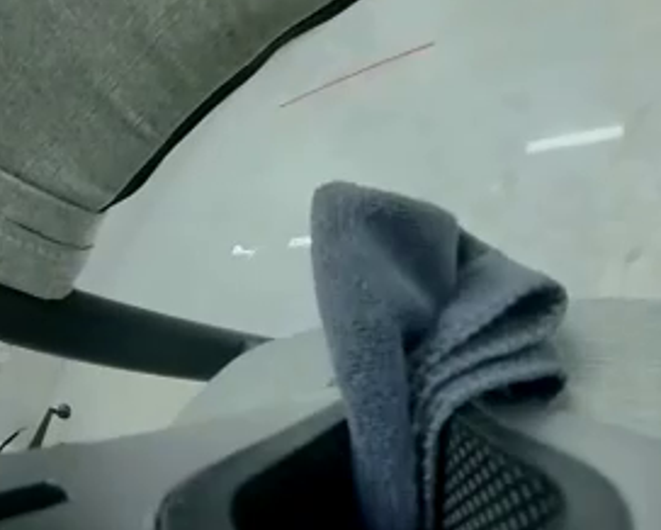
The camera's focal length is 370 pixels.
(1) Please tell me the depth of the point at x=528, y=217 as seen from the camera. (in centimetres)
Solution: Close to 64.6 centimetres.
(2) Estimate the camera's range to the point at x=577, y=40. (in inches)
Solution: Roughly 29.9 inches.
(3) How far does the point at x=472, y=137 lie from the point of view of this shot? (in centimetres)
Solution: Its depth is about 85.3 centimetres.
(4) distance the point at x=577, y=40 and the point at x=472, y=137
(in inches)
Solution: Roughly 17.7 inches.
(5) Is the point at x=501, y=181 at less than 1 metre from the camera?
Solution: yes
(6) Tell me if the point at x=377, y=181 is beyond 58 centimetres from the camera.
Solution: yes
